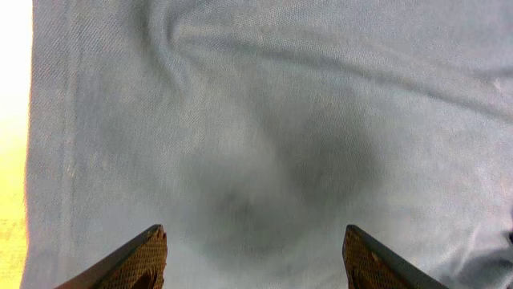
### fingers -> the fabric at pixel (253,124): lateral, vertical, depth, in inches?
0.0 inches left, then 0.4 inches up, then 3.3 inches forward

